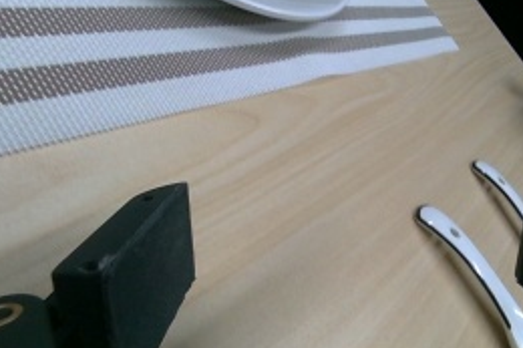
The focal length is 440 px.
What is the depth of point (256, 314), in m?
0.139
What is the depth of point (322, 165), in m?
0.195
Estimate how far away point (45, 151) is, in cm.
12.2
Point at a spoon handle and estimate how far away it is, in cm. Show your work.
Location: (431, 218)
Edges: (424, 206), (514, 314)
Apparent size = √((514 − 424)² + (314 − 206)²) = 141 px
Actual size ≈ 6.7 cm
Distance = focal length × actual size / apparent size = 440 × 6.7 / 141 = 20.9 cm
